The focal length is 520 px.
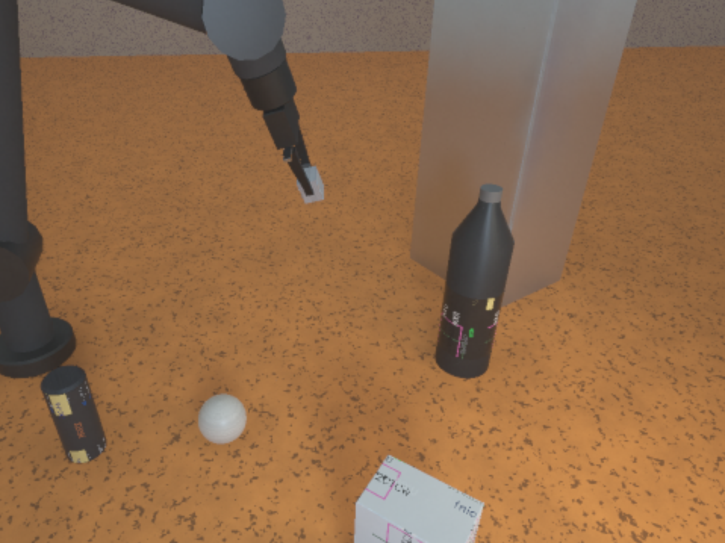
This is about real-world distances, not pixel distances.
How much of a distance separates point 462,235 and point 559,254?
0.409 meters

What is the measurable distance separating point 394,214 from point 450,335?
0.609m

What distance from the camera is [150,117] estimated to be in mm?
2136

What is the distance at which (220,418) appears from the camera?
2.238ft

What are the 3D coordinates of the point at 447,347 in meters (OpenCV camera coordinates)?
(0.133, 0.120, 0.844)

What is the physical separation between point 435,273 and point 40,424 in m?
0.776

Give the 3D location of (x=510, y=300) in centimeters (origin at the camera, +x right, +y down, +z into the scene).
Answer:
(28.7, 5.6, 104.2)

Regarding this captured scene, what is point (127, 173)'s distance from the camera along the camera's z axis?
62.27 inches

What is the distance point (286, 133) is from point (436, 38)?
1.251ft

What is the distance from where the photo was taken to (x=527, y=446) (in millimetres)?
747

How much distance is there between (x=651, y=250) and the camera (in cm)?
125.5

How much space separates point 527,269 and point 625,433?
0.347m

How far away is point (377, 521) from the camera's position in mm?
478

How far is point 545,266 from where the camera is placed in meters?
1.065

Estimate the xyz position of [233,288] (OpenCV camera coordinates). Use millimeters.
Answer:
(-266, 34, 1052)

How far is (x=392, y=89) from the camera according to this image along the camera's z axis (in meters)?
2.634

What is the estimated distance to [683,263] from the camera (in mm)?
1205
